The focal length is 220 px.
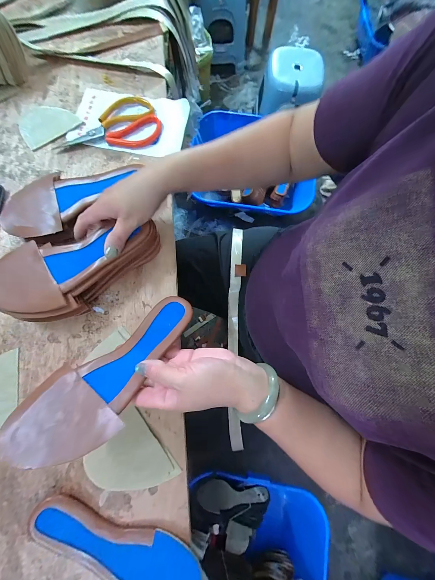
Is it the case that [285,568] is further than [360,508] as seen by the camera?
Yes

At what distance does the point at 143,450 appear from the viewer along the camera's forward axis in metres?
0.295

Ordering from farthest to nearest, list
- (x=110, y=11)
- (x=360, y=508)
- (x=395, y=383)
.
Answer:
1. (x=110, y=11)
2. (x=360, y=508)
3. (x=395, y=383)

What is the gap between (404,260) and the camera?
6.25 inches

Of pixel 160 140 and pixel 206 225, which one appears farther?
pixel 206 225

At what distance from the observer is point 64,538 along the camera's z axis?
264mm

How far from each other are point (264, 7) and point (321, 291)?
1987 millimetres

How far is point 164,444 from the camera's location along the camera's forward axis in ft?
0.961

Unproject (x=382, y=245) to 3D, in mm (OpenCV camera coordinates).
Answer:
(128, -34, 167)

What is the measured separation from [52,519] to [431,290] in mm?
462

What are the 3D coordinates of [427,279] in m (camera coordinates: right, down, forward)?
(0.142, -0.007, 0.146)

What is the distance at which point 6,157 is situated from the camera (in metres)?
0.392

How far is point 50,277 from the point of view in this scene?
0.936 feet

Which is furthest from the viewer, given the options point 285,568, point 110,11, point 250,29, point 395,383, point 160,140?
point 250,29

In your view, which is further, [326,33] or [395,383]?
[326,33]

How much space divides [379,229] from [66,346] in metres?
0.403

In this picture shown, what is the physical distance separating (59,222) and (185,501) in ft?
1.427

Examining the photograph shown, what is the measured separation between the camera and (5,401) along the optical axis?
0.295 meters

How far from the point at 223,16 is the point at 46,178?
1.491 metres

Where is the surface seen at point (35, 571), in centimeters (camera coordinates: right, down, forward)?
(-22.1, 34.4, 26.2)

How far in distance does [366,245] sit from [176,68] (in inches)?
27.27

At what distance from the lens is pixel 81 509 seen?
27.1 cm

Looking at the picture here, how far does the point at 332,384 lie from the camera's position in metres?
0.182
